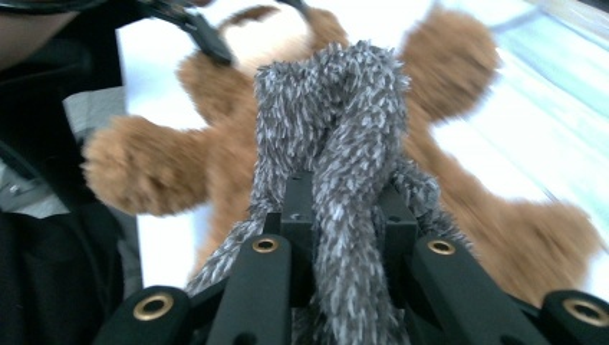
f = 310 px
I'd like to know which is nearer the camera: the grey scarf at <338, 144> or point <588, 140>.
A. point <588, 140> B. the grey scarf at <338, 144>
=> B
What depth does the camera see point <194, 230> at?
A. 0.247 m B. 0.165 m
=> A
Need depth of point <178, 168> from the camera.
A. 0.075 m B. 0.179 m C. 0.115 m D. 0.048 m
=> B
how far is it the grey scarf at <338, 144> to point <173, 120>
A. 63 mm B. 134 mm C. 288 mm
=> C
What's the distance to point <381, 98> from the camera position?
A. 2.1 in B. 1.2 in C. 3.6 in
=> C
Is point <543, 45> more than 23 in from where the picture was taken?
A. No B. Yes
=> A
